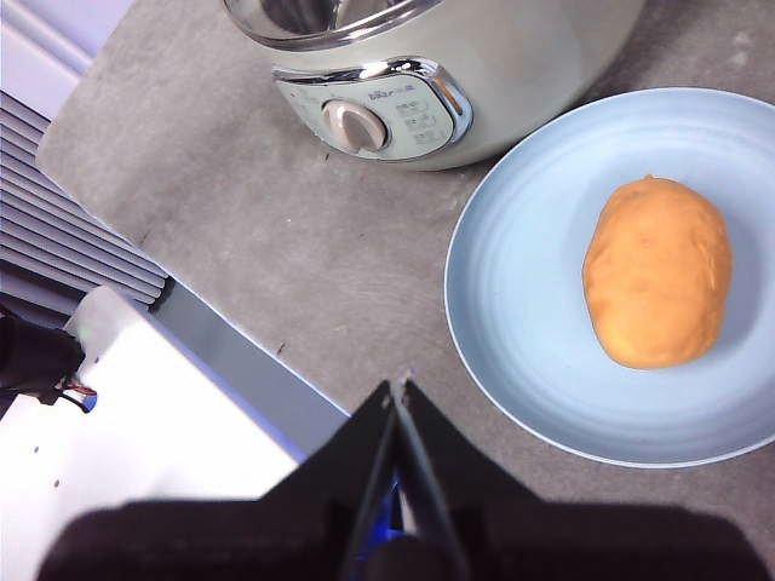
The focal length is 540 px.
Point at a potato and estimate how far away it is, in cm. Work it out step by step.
Position in the image: (658, 263)
Opposite edges: (638, 367), (675, 182)
Span in pixels = √((675 - 638)² + (367 - 182)²) = 189 px
Actual span ≈ 8.6 cm
Depth = focal length · actual span / span in pixels = 540 · 8.6 / 189 = 24.6 cm
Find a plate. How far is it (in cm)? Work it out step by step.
Position in the image: (526, 341)
Opposite edges: (609, 98), (609, 461)
Span in pixels = 461 - 98 = 363 px
Actual span ≈ 19.7 cm
Depth = focal length · actual span / span in pixels = 540 · 19.7 / 363 = 29.3 cm
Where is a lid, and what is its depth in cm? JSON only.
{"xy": [286, 24], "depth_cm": 32.6}
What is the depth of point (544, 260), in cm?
31.5
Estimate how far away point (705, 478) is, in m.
0.25
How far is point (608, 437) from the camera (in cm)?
26.1
